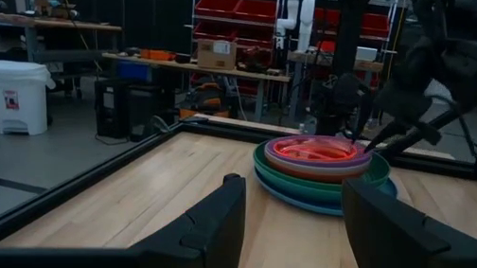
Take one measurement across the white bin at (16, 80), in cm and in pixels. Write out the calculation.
Actual size ≈ 56.6 cm
Opposite edges: (14, 132), (17, 61)
Size in the image = √((17 - 14)² + (132 - 61)²) = 71 px
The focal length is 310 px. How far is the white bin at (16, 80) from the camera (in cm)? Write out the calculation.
Depth = focal length × actual size / size in the image = 310 × 56.6 / 71 = 247.1 cm
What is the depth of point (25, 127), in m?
2.474
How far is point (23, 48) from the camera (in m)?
2.860
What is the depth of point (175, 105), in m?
2.922
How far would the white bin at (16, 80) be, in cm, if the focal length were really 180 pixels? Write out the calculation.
Depth = focal length × actual size / size in the image = 180 × 56.6 / 71 = 143.5 cm
